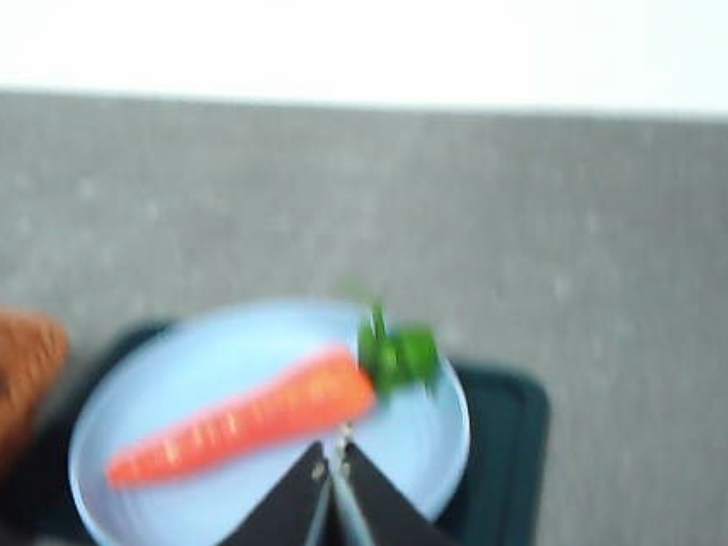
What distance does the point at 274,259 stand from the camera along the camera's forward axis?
55.2 cm

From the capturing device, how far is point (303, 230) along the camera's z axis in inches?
22.91

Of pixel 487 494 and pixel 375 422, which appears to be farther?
pixel 375 422

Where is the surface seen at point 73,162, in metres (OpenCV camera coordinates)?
(-0.266, -0.101, 0.700)

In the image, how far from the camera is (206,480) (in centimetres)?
38.0

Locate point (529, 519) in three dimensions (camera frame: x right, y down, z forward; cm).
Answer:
(7.7, 11.5, 35.6)

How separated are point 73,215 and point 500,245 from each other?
0.34m

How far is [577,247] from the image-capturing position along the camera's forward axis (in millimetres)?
542

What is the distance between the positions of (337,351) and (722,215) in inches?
12.74

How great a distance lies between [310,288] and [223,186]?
17.0 cm

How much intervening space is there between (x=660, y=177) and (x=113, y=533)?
0.48 m

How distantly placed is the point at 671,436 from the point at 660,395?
0.03 metres

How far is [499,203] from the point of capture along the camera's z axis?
59.6 centimetres

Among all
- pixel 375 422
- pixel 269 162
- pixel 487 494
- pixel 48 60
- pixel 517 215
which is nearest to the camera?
pixel 487 494

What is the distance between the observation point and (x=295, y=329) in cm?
44.9

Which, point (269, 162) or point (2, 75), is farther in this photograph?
point (2, 75)

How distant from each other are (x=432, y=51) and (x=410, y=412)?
0.42m

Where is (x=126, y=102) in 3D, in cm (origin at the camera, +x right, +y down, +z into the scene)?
(-24.9, -17.9, 80.8)

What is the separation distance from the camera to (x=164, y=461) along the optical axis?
365mm

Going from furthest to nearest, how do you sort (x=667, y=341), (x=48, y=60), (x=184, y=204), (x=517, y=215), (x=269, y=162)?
1. (x=48, y=60)
2. (x=269, y=162)
3. (x=184, y=204)
4. (x=517, y=215)
5. (x=667, y=341)

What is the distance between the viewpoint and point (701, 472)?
0.38 m

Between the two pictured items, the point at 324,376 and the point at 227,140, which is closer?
the point at 324,376

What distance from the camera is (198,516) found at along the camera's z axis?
363 mm
